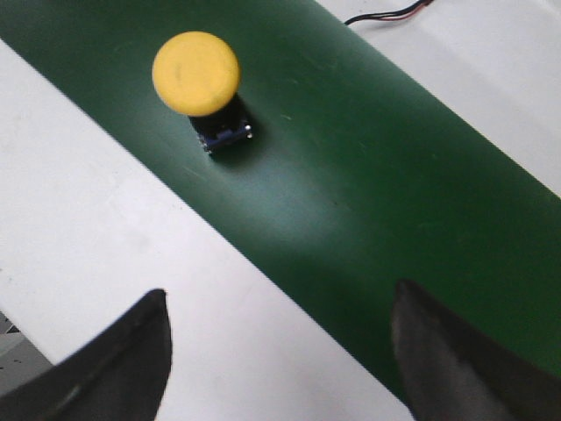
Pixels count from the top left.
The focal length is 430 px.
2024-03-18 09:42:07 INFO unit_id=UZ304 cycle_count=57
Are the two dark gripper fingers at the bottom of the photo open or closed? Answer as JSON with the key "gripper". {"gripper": "open"}
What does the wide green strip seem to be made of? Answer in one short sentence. It seems to be made of a smooth plastic or rubbery material.
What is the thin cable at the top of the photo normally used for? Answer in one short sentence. It is normally used to carry electrical power or signals.
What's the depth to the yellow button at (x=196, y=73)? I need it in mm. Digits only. 178
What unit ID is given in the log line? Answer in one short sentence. The unit ID is UZ304.
